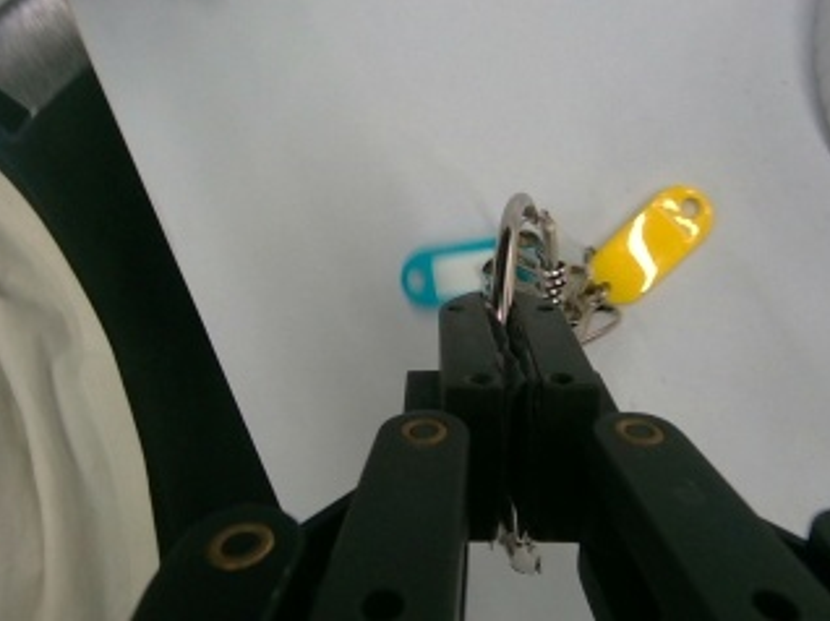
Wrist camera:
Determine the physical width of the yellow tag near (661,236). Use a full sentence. For the yellow tag near (661,236), the width is 0.9 inches.
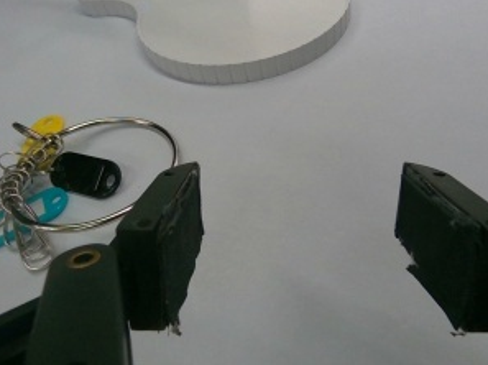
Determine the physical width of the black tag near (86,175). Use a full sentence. For the black tag near (86,175), the width is 0.8 inches.
